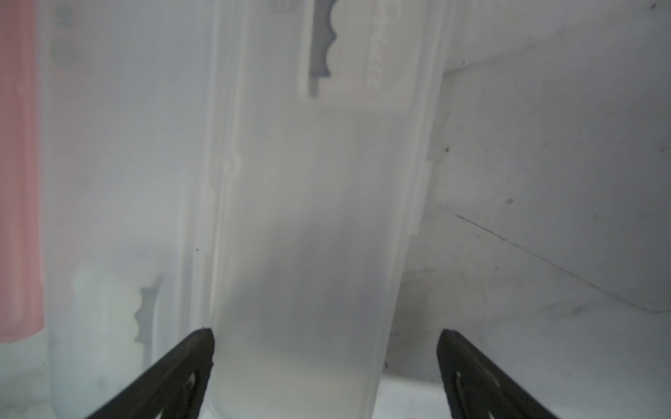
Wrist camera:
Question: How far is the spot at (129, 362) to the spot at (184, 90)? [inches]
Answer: Just about 4.9 inches.

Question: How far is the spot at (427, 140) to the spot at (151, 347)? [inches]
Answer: Just about 6.1 inches.

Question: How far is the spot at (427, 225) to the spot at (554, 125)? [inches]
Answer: Just about 2.3 inches.

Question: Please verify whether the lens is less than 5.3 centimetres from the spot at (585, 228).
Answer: no

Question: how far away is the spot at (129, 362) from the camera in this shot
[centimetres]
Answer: Maybe 11.5 centimetres.

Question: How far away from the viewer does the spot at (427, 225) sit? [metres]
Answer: It's 0.099 metres away.

